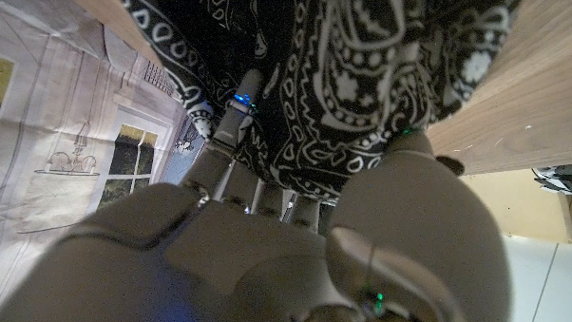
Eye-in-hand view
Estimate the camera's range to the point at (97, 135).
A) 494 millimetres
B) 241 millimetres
A
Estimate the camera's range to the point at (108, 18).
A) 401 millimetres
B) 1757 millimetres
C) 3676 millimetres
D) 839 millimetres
A
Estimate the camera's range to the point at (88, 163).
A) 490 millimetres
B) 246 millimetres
A
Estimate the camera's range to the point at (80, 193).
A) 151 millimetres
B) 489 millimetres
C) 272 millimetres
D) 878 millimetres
B
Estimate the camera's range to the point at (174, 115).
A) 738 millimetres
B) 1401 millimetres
A
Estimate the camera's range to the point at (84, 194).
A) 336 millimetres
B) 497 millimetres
B
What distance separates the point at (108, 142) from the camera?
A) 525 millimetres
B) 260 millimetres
A
